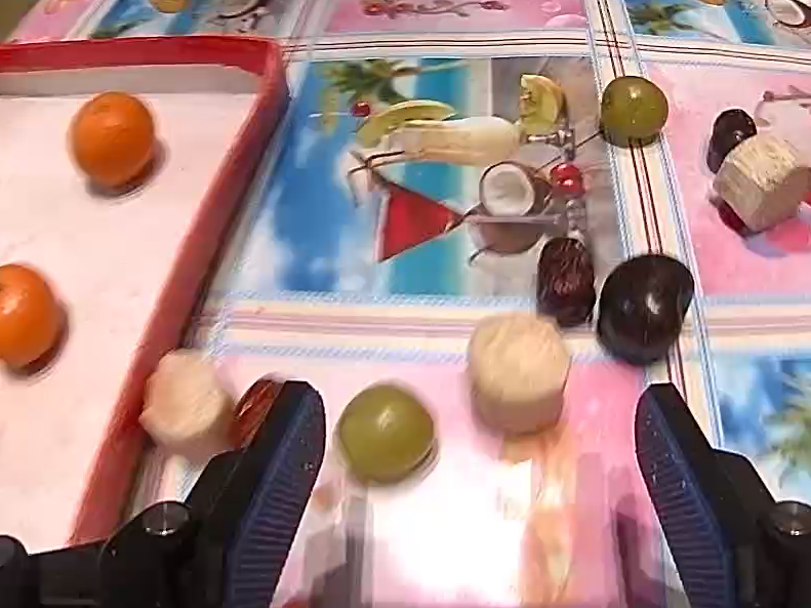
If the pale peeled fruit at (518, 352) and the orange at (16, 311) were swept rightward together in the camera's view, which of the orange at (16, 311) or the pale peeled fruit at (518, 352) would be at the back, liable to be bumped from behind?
the orange
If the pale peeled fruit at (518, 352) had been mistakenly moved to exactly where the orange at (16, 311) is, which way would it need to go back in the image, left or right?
right
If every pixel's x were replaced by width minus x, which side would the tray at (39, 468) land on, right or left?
right
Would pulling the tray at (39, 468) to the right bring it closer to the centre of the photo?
yes
